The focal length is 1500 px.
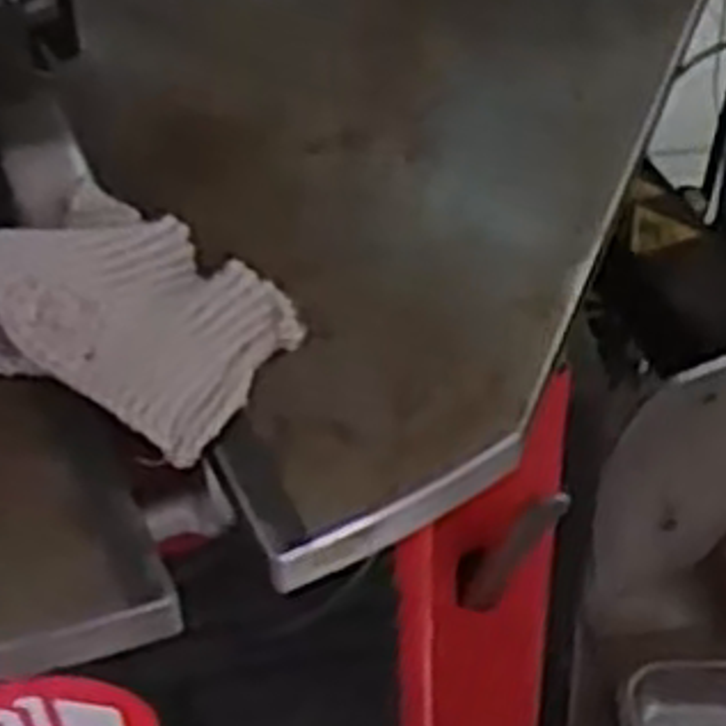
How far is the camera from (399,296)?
0.461m

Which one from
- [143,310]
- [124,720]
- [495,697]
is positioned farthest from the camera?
[495,697]

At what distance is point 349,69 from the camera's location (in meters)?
0.545

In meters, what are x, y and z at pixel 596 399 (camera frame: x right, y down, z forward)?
(0.121, 0.019, 0.772)

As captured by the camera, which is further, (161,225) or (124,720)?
(124,720)

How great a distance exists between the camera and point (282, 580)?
39.2cm

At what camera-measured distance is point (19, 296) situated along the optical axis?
419mm

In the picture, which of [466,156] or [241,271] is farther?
[466,156]

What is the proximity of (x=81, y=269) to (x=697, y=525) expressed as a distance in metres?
0.674

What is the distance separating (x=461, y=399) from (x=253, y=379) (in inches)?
2.37

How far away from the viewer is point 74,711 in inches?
25.47

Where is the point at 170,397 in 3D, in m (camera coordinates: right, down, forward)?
(-0.052, 0.009, 0.417)

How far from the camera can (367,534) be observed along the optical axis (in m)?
0.402

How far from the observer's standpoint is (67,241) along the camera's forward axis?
0.437m

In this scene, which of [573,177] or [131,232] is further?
[573,177]

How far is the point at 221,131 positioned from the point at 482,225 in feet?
0.307

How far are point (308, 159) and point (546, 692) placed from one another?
0.532 meters

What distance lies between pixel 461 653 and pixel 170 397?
0.502 meters

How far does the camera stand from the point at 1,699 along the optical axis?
2.057ft

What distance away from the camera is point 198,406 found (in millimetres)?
418

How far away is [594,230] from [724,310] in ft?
1.805

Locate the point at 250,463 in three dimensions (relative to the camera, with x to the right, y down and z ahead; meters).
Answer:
(-0.030, 0.027, 0.411)

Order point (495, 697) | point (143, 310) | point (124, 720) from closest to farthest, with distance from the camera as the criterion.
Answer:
point (143, 310) → point (124, 720) → point (495, 697)
